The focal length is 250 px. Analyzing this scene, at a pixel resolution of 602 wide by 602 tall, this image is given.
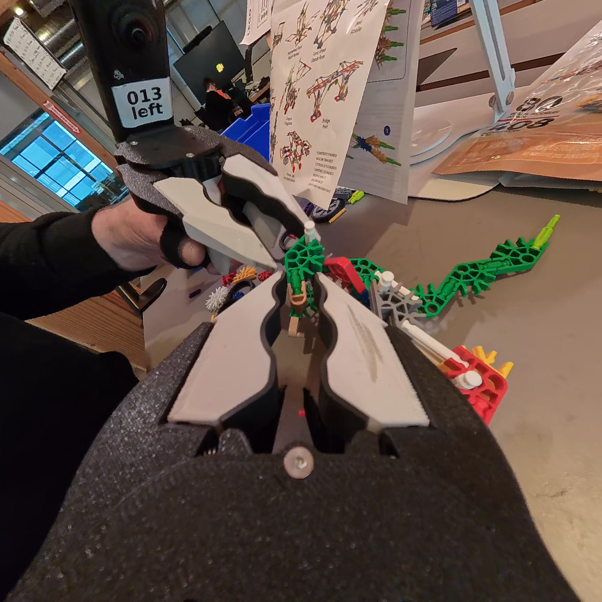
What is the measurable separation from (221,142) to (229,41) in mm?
6109

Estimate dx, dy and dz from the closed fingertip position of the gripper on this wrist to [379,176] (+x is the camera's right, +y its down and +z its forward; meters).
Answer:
(0.072, -0.100, 0.080)

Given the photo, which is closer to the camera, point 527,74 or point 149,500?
point 149,500

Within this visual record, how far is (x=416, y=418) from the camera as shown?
6.4 cm

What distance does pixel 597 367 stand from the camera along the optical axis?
12.5 cm

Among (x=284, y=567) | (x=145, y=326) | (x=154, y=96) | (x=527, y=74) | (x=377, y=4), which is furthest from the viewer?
(x=145, y=326)

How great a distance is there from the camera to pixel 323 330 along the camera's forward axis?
109mm

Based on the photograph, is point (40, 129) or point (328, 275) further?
point (40, 129)

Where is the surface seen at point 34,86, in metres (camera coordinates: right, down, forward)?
(-3.440, -2.765, 3.254)

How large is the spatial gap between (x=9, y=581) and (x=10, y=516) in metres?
0.03

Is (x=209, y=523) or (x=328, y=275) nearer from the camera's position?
(x=209, y=523)

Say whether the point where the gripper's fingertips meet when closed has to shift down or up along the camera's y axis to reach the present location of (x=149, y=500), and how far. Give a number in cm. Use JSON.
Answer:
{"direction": "down", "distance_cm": 5.1}

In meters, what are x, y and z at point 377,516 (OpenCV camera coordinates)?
(0.013, 0.038, 0.044)

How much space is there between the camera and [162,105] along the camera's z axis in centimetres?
18.7

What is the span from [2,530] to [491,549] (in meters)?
0.26

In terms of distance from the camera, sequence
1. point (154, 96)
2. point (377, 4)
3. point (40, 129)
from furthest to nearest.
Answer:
point (40, 129) > point (154, 96) > point (377, 4)

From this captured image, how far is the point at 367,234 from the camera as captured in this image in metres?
0.27

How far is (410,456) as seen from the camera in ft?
0.18

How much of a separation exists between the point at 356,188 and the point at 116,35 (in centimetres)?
20.7

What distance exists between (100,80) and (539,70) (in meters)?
0.42

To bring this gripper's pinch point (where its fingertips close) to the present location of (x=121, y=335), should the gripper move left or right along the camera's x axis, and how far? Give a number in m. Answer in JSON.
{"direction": "left", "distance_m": 0.546}

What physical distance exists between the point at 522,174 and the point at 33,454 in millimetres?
432

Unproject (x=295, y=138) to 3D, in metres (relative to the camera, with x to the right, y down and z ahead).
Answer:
(-0.004, -0.137, 0.214)

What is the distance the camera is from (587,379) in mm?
124

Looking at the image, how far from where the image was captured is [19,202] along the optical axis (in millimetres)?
3700

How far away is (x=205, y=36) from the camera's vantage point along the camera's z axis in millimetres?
4302

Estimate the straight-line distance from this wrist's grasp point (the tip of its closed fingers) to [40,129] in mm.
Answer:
6580
